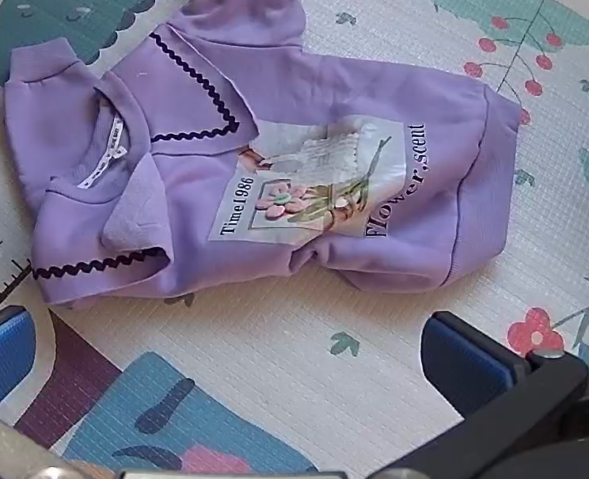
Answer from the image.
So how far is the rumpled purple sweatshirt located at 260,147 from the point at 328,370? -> Roughly 0.220 m in a straight line.
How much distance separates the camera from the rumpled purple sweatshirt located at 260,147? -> 0.559 m.
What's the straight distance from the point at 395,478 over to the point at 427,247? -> It's about 0.449 m.
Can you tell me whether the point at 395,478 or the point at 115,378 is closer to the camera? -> The point at 395,478 is the nearer one.
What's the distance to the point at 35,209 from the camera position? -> Its depth is about 0.499 m.
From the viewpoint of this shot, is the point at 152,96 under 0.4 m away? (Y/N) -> N
